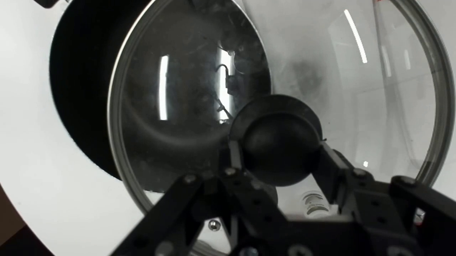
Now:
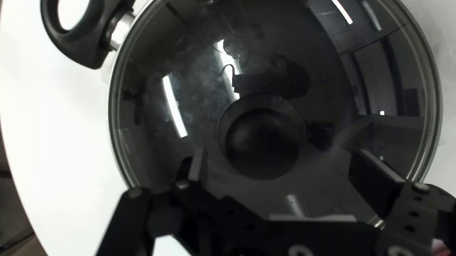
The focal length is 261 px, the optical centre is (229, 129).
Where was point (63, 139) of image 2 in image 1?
[13, 52]
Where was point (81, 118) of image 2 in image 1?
[34, 40]
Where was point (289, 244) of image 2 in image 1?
on the gripper
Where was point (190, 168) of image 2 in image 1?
on the gripper
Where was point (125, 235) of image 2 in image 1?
on the gripper
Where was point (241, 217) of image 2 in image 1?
on the gripper
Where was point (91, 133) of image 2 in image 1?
[40, 56]
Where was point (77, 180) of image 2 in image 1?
[19, 91]
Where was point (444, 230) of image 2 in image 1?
on the gripper
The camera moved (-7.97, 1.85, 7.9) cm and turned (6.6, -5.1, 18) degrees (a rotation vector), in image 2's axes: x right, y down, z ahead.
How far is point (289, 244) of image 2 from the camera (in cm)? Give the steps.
Same point in image 1: it moves with the camera, so can't triangulate
Depth by eye ~ 7.5 cm
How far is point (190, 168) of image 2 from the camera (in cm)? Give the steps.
Same point in image 1: it moves with the camera, so can't triangulate
Depth by eye ~ 13.6 cm
